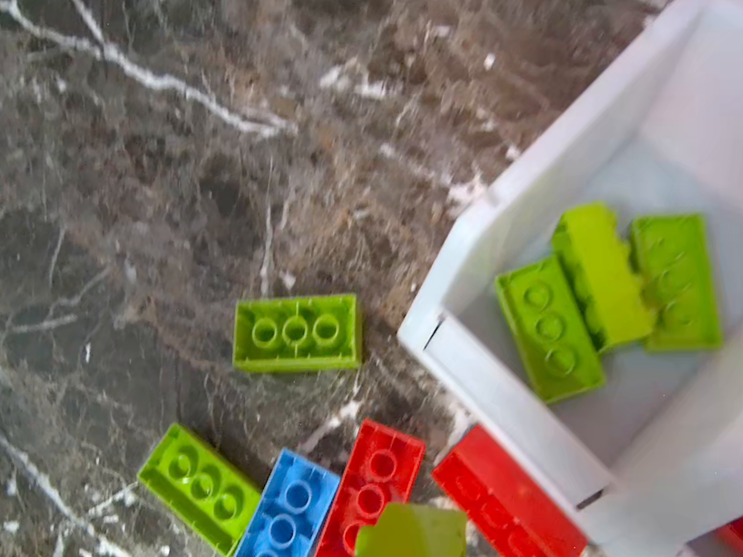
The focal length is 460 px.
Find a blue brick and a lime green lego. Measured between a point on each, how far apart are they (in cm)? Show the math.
Blue brick: pixel (277, 547), depth ≈ 22.2 cm
Lime green lego: pixel (204, 490), depth ≈ 23.9 cm
Offset in the image plane ≈ 4.6 cm
Depth offset = 23.9 - 22.2 = 1.7 cm
Straight-line distance = √(offset in the image plane² + depth offset²) = √(4.6² + 1.7²) = 4.9 cm
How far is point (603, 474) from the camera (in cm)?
17.9
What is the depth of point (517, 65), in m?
0.276
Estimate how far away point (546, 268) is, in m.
0.232
